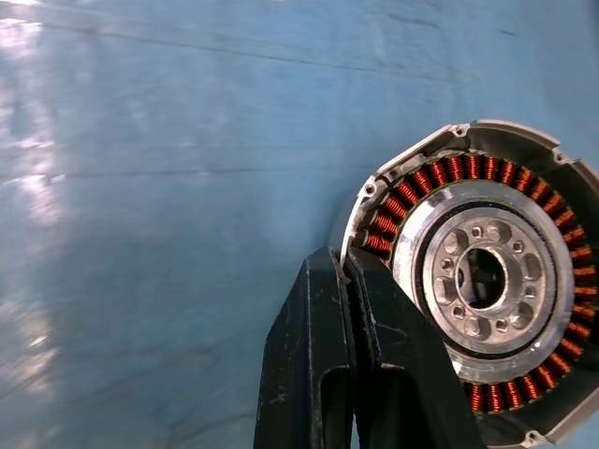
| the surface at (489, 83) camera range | 20 cm |
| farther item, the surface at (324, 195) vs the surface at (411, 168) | the surface at (324, 195) |
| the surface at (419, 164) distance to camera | 11 cm |
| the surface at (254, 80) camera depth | 13 cm |
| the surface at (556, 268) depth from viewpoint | 11 cm |
